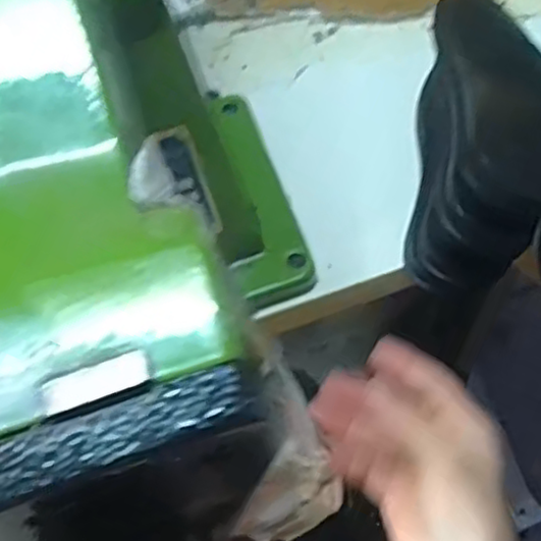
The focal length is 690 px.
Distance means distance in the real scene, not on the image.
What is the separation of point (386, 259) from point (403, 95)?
160 millimetres

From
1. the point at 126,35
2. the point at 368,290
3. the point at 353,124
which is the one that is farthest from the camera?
the point at 353,124

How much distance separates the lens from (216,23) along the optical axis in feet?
2.120

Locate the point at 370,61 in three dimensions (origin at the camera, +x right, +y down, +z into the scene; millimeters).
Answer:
(89, -179, 614)

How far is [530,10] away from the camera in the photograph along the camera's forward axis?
63.1 centimetres

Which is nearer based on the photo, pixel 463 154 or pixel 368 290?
pixel 463 154

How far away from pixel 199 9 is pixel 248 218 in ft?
0.823

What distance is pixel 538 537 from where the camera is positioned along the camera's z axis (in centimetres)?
113.4

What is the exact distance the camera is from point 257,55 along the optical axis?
2.051 ft

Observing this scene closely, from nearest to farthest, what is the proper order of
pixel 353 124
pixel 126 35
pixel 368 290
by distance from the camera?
pixel 126 35, pixel 368 290, pixel 353 124

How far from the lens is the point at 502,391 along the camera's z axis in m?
1.227

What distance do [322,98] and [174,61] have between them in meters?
0.202

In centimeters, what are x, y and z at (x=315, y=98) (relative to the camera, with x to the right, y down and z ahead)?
(4.1, -14.3, 59.9)

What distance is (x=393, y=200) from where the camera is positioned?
1.769ft

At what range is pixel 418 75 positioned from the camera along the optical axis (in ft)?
1.957

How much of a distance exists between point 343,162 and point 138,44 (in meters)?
0.210

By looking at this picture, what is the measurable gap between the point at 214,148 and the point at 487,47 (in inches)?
8.22

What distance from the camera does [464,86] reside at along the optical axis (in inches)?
17.84

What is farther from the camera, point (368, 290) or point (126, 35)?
point (368, 290)

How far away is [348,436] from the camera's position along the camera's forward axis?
0.386 m

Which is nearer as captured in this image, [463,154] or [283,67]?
[463,154]

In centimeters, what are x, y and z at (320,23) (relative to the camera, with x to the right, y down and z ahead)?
(4.8, -21.7, 64.1)

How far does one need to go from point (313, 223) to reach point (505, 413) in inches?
33.53
